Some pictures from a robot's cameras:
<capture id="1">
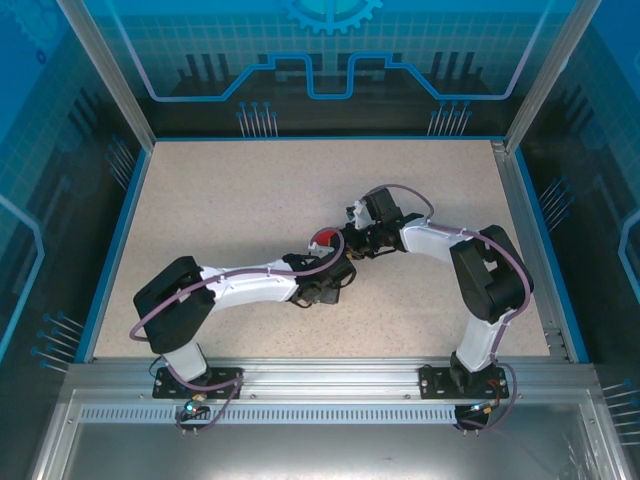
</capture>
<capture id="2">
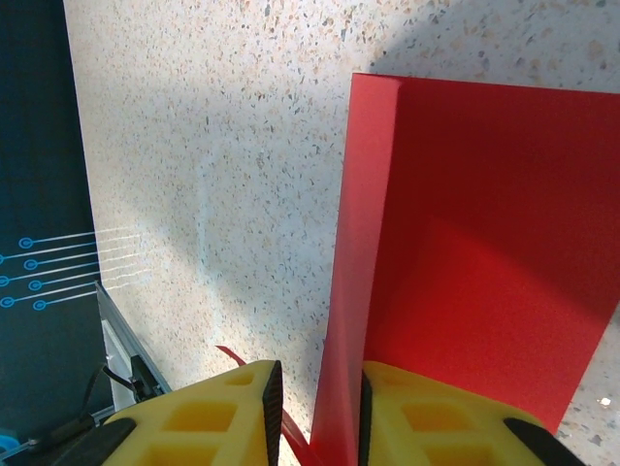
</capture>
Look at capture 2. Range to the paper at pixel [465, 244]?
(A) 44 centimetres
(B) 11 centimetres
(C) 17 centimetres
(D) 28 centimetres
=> (B)
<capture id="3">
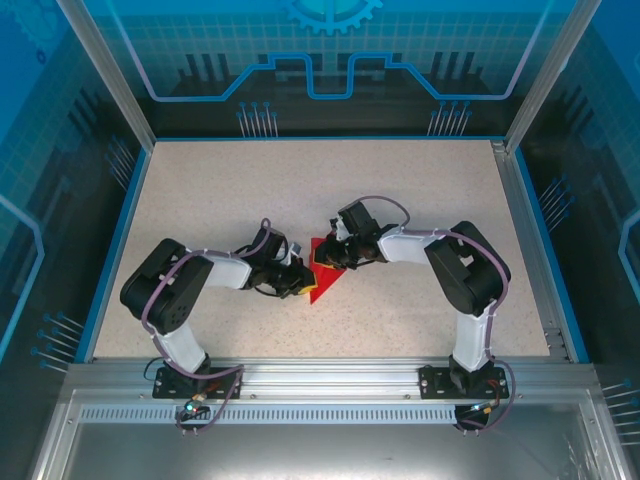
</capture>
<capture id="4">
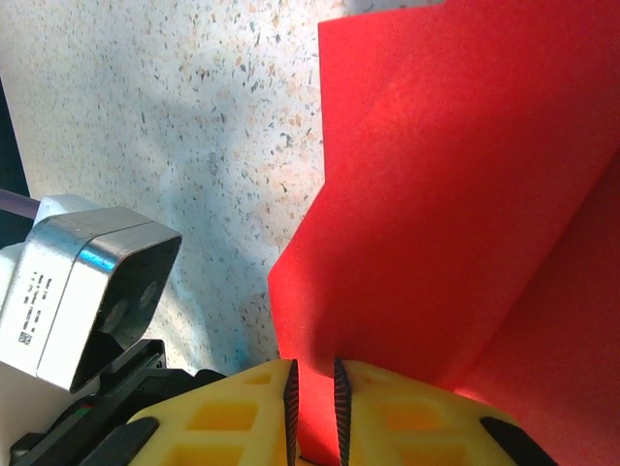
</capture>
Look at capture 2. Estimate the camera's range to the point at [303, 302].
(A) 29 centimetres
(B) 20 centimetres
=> (B)
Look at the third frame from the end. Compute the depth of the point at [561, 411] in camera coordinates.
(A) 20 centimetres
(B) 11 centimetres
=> (B)
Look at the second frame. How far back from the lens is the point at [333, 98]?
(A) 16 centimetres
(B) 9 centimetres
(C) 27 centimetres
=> (A)
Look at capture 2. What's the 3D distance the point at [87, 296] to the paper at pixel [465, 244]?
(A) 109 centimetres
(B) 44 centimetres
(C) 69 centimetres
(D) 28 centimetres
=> (C)
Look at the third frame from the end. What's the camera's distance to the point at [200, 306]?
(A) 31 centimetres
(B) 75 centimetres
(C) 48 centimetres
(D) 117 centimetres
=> (A)
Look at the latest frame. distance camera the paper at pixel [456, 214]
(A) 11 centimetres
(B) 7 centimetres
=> (B)
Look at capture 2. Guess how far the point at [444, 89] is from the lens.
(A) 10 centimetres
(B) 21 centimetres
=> (A)
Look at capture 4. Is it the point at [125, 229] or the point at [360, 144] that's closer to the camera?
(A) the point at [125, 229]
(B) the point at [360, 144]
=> (B)
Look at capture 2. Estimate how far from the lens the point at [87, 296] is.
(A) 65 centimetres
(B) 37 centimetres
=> (A)
